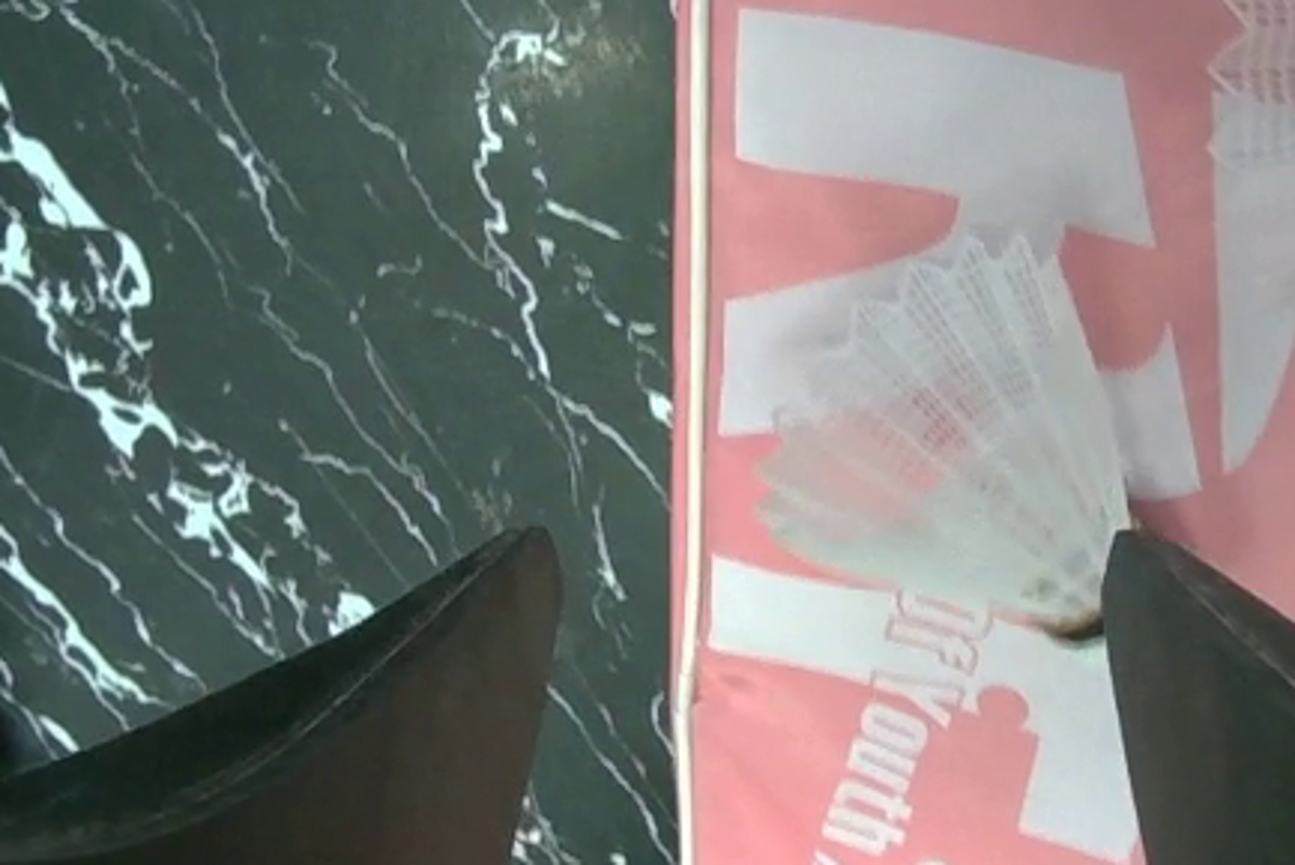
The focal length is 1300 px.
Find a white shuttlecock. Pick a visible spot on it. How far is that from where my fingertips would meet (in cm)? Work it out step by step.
Where the fingertips would meet: pixel (828, 561), depth ≈ 14.9 cm
White shuttlecock: pixel (961, 435), depth ≈ 23.9 cm
Forward = object depth − fingertip depth = 23.9 − 14.9 = 9.0 cm
Right of the fingertips ≈ 2.4 cm
Down from the fingertips ≈ -1.1 cm
Straight-line distance = √(forward² + right² + down²) = √(9.0² + 2.4² + (-1.1)²) = 9.4 cm
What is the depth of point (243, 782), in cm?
7.6
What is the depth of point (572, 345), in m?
0.283
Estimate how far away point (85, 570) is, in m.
0.397
